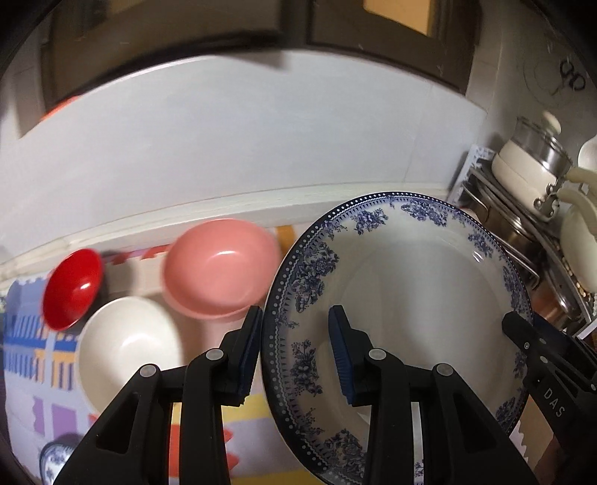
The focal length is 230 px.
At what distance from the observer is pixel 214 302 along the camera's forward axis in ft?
0.79

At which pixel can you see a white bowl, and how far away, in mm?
[127, 347], 187 mm

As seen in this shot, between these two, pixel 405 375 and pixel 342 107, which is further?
pixel 342 107

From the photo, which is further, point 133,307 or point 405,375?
point 133,307

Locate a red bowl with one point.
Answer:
(71, 289)

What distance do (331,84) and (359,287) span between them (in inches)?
8.97

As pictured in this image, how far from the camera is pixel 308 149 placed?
0.27m

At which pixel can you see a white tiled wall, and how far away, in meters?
(261,149), 0.254 meters

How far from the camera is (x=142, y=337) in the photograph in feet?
0.63

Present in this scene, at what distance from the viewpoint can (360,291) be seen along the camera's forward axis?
13.1 centimetres

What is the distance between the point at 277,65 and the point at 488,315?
0.29 m

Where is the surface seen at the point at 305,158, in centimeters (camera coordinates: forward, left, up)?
(28.0, -1.3, 12.3)

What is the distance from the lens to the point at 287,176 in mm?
293

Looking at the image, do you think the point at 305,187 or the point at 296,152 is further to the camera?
the point at 305,187

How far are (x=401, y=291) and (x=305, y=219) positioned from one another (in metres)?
0.22

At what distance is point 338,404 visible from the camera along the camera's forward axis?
0.310 feet

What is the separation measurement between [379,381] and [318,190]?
0.29 meters

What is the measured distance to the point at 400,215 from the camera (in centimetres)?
15.9

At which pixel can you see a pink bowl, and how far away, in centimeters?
[220, 267], 26.4 centimeters

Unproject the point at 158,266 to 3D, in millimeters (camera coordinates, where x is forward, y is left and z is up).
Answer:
(265, 182, -16)

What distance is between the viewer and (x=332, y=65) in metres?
0.19
